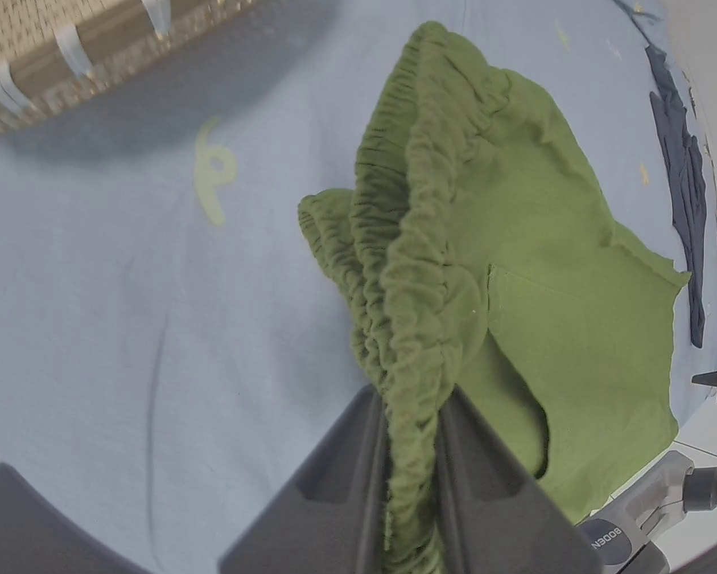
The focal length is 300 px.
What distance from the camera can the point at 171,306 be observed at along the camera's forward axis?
13.0 centimetres

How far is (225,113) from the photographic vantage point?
0.132 metres

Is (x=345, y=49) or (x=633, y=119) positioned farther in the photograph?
(x=633, y=119)

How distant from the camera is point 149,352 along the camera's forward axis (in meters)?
0.127

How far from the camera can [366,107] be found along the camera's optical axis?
0.154 m

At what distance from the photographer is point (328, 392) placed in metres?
0.153

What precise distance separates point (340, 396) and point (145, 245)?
12.0 centimetres

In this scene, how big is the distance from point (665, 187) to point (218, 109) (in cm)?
62.8

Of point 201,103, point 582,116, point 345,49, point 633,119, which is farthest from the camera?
point 633,119

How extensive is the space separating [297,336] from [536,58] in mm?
329

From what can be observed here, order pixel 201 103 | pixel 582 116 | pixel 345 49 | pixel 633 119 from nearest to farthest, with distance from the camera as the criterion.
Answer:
pixel 201 103, pixel 345 49, pixel 582 116, pixel 633 119

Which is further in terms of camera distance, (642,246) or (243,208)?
(642,246)

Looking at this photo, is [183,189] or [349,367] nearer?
[183,189]

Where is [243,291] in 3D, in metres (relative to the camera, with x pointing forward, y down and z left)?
(0.140, 0.003, 0.055)

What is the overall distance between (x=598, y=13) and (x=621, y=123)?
0.909 feet

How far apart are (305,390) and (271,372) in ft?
0.065

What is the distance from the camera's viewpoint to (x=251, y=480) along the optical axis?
14.2 cm

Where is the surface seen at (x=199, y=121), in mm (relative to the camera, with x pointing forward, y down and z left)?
(128, -80, 85)

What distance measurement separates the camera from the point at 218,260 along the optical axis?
13.6cm

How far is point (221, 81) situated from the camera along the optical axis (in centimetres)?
12.9

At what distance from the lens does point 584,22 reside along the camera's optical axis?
24.9cm

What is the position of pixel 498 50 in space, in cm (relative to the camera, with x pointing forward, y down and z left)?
(18.8, -20.7, -11.8)

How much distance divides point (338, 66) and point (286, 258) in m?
0.119
